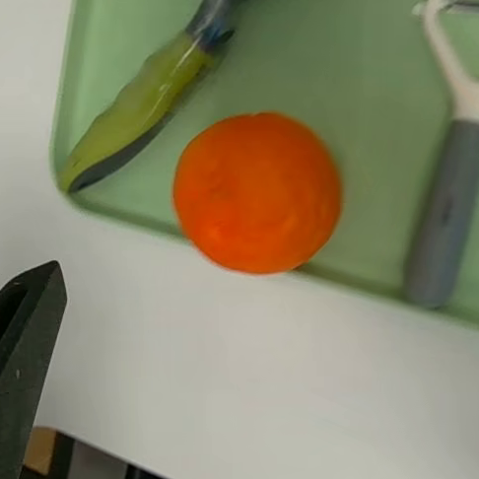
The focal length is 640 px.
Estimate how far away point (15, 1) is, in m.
0.389
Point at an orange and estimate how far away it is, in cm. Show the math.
Location: (256, 171)
Opposite edges: (175, 202), (340, 186)
Span in pixels = √((340 - 175)² + (202 - 186)²) = 166 px
True span ≈ 7.4 cm
Depth = focal length · true span / span in pixels = 640 · 7.4 / 166 = 28.5 cm
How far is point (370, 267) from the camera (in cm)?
32.2
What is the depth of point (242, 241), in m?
0.270
